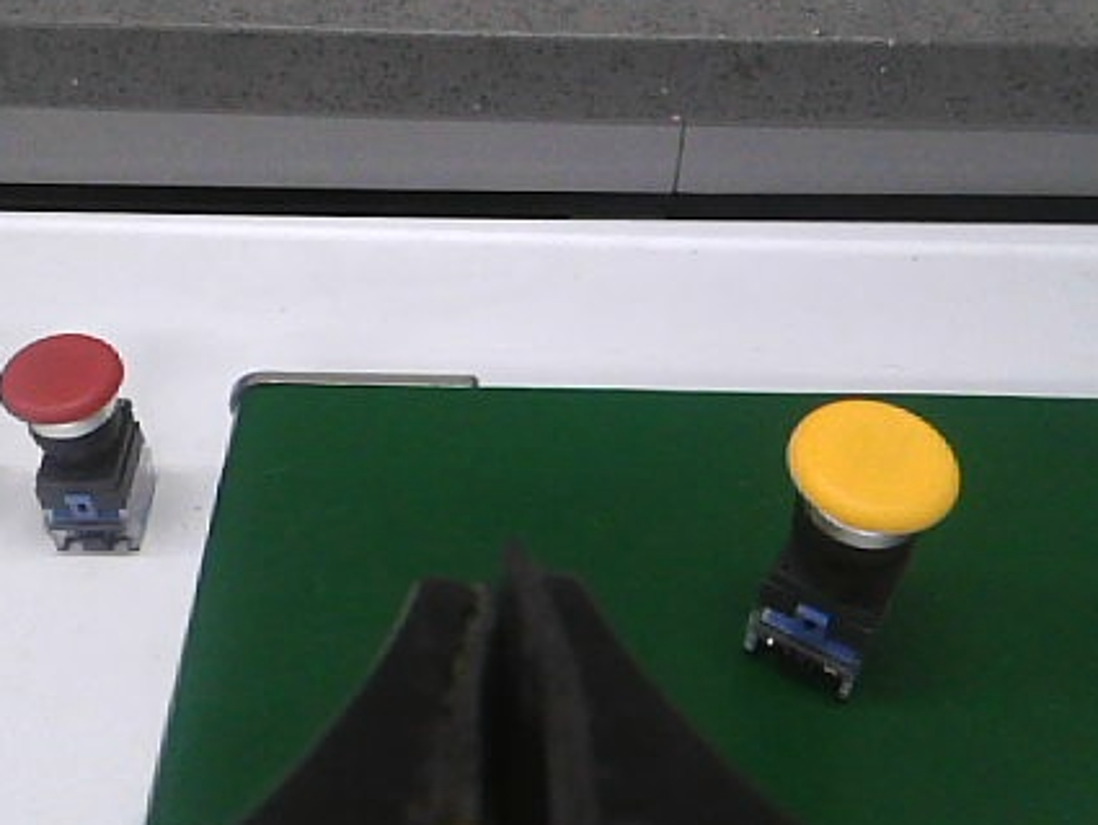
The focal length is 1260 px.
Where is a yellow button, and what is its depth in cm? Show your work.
Position in the image: (871, 464)
Edges: (790, 456), (956, 477)
Apparent span = √((956 − 790)² + (477 − 456)²) = 167 px
Real span ≈ 3.7 cm
Depth = focal length × real span ÷ apparent span = 1260 × 3.7 ÷ 167 = 27.9 cm
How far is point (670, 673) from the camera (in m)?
0.337
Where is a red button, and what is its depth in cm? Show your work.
Position in the image: (63, 376)
Edges: (1, 378), (122, 378)
Apparent span = 122 − 1 = 121 px
Real span ≈ 3.7 cm
Depth = focal length × real span ÷ apparent span = 1260 × 3.7 ÷ 121 = 38.5 cm
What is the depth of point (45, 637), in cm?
42.2
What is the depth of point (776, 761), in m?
0.320
